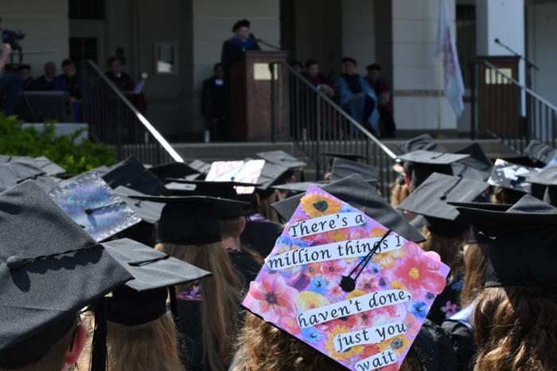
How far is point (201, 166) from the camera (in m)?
8.883
